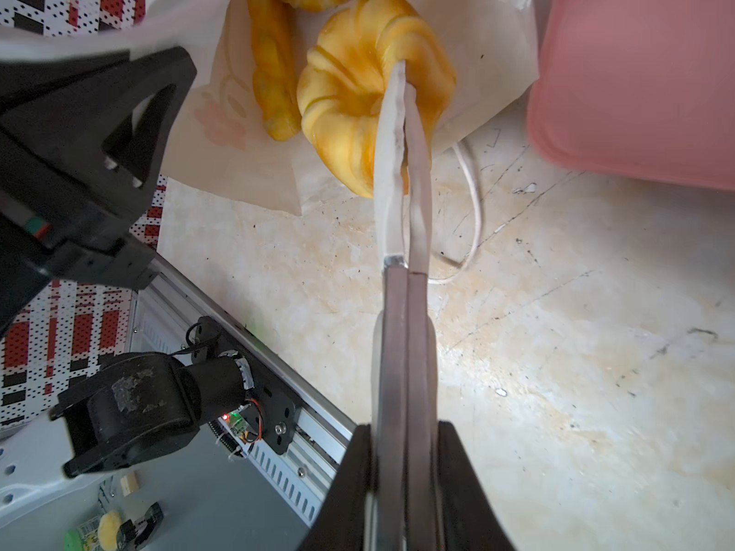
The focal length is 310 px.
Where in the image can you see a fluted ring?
(357, 95)

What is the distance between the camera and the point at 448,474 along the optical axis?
0.207 ft

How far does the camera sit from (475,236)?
23.1cm

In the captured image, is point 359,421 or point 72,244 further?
point 359,421

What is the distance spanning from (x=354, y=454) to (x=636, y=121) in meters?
0.226

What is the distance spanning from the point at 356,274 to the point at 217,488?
1.221 feet

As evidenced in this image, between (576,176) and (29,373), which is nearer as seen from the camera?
(576,176)

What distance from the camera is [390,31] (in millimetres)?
135

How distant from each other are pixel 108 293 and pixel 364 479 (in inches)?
25.21

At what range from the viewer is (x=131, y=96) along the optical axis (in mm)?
146

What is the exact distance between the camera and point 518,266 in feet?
0.703

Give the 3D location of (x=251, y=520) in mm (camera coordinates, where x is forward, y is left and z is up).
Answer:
(412, 144, -290)

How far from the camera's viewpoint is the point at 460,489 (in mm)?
59

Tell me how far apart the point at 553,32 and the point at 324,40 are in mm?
152

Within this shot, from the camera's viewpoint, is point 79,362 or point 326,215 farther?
point 79,362

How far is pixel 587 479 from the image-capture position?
0.196 meters

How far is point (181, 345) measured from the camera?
0.486m

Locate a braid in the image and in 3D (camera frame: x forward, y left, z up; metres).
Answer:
[276, 82], at (0.224, 0.063, 0.128)

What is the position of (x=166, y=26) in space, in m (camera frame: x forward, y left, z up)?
(0.151, 0.092, 0.108)

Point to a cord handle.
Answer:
(475, 205)
